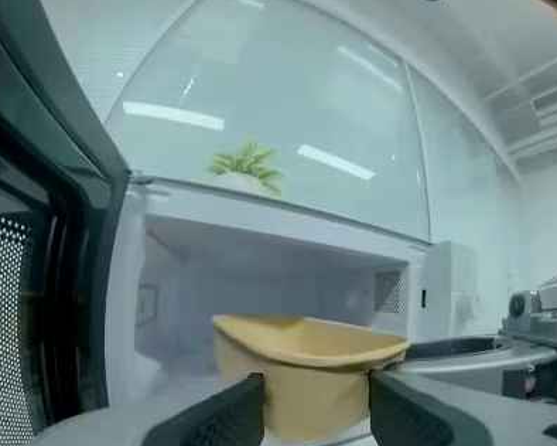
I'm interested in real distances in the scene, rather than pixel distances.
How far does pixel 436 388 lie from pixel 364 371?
33 millimetres

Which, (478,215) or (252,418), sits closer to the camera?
(252,418)

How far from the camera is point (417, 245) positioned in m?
0.229

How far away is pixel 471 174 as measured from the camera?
995 mm

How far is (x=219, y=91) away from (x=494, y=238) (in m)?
1.609

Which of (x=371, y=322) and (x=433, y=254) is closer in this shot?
(x=433, y=254)

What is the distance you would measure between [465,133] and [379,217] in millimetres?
1235

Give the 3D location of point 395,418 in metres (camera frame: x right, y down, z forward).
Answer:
(0.042, 0.071, 0.051)

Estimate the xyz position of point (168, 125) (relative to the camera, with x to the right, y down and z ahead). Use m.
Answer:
(-0.265, -0.242, 0.496)

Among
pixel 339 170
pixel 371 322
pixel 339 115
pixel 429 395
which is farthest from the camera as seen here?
pixel 339 115

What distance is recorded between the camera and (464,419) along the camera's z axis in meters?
0.029

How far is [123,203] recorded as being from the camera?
147 mm

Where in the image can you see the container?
(304,350)

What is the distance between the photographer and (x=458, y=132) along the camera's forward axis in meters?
1.073

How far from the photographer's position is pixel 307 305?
1.368 feet

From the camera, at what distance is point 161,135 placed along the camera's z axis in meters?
0.484

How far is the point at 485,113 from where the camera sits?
1.540 m

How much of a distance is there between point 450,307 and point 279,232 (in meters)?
0.215
